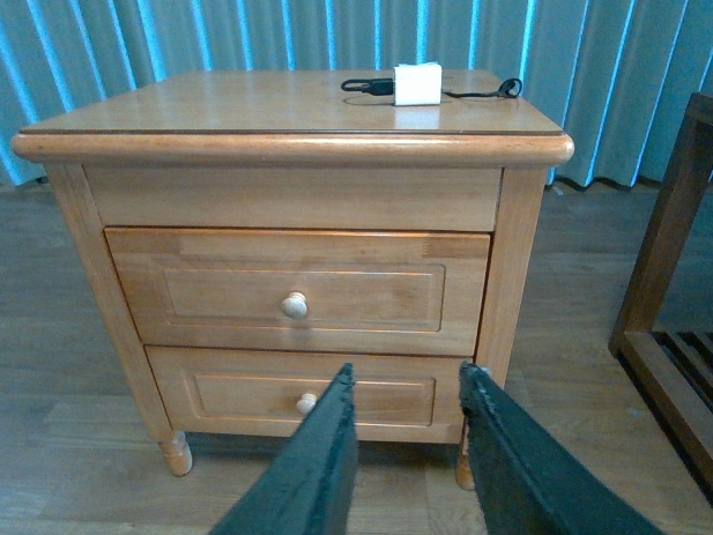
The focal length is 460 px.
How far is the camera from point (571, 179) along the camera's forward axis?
61.85 inches

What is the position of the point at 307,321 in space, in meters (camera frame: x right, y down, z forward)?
(-0.050, 0.056, 0.477)

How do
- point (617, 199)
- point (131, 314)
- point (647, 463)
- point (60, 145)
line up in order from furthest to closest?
point (617, 199)
point (647, 463)
point (131, 314)
point (60, 145)

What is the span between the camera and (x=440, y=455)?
0.670m

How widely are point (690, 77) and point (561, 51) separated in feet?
1.267

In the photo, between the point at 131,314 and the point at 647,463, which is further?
the point at 647,463

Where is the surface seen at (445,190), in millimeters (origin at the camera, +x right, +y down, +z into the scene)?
(77, -66, 395)

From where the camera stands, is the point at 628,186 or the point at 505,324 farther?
the point at 628,186

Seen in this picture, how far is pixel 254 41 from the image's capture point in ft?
4.608

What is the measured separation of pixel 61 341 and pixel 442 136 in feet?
2.930

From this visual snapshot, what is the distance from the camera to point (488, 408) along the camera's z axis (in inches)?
3.38

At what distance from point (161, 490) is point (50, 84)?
1400 millimetres

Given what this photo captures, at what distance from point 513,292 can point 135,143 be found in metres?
0.365

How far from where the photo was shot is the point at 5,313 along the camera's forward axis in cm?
100.3

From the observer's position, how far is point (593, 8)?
1328mm

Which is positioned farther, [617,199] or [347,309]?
[617,199]

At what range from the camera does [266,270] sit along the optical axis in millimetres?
449

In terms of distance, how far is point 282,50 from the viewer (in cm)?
140.8

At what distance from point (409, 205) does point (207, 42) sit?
1.279 meters

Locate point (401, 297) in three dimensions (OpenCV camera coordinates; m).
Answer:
(0.044, 0.030, 0.453)

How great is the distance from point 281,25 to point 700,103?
113.9cm

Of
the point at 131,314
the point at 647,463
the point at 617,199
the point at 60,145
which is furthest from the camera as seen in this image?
the point at 617,199

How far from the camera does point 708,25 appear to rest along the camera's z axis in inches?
49.75
